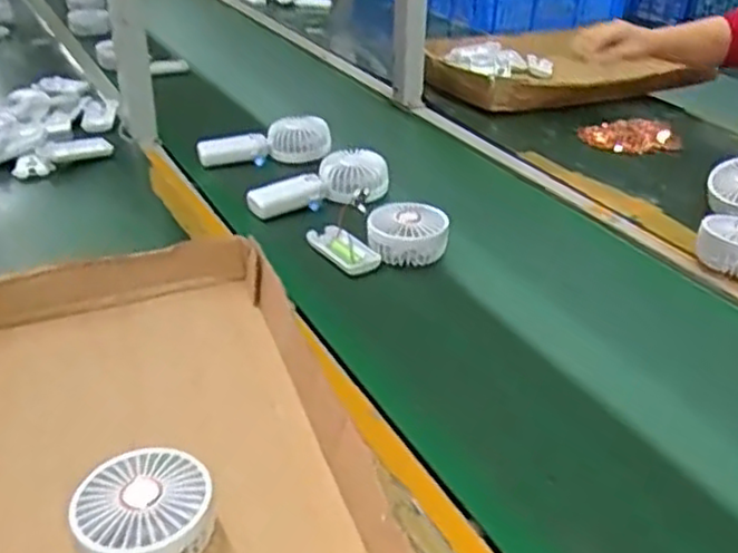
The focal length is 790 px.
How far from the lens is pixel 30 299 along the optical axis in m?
0.74

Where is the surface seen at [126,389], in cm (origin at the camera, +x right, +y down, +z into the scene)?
(-20.6, 9.6, 67.0)

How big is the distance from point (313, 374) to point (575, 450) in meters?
0.21

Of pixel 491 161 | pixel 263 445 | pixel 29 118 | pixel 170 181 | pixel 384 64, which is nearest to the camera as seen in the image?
pixel 263 445

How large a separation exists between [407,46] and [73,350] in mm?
820

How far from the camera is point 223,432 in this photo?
24.36 inches

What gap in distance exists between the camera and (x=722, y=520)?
0.55m

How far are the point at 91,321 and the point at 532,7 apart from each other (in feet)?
5.32

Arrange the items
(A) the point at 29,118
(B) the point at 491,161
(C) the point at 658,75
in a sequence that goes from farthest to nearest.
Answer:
(C) the point at 658,75 → (A) the point at 29,118 → (B) the point at 491,161

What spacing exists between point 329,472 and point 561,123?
916 millimetres

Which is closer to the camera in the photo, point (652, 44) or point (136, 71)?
point (136, 71)

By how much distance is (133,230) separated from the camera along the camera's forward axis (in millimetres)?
1008

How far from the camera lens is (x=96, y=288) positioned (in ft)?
2.53

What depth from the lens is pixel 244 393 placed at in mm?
657

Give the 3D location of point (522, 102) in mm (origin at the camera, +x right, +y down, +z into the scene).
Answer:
(256, -292, 1315)

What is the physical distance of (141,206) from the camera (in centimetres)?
103.0

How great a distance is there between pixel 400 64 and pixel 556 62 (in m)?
0.41

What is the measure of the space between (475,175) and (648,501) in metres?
0.57

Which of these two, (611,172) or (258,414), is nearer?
(258,414)

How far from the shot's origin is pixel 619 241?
2.980ft

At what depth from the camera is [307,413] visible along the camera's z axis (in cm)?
61.0

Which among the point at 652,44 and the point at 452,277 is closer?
the point at 452,277

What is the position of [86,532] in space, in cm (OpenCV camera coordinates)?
(-17.3, 15.7, 48.3)
